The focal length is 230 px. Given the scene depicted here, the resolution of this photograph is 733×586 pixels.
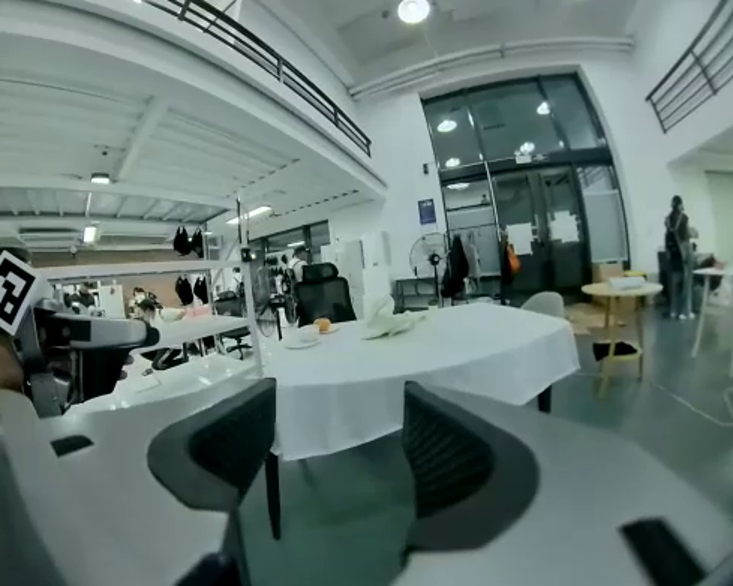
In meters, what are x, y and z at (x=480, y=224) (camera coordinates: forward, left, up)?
(3.814, -2.067, 1.198)

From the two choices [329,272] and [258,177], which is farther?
[258,177]

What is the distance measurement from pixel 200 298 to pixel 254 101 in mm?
1783

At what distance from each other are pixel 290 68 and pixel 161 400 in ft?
11.73

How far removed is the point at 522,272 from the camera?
3661mm

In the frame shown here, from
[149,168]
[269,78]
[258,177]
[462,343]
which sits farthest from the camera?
[258,177]

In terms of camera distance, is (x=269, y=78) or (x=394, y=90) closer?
(x=269, y=78)

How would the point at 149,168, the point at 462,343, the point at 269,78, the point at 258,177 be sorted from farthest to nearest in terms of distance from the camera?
the point at 258,177
the point at 149,168
the point at 269,78
the point at 462,343

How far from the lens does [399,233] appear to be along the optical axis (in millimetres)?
4167

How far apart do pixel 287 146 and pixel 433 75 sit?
11.803 ft

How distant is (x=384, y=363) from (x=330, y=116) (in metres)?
3.61

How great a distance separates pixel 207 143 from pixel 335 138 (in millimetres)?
1499

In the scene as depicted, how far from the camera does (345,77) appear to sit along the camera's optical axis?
130.37 inches

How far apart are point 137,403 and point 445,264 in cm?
419.1

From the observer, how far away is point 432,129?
3.90m

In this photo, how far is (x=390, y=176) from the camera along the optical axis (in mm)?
4098

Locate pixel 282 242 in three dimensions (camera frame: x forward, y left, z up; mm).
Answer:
(5679, 2236, 1364)

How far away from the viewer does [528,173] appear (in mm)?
3382

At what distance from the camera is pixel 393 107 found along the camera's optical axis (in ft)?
12.62

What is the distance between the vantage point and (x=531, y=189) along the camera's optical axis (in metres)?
3.41

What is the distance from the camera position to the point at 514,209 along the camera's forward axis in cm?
358.2

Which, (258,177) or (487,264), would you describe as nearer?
(258,177)

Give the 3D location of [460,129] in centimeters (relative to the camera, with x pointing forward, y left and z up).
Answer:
(370.2, -194.2, 312.0)
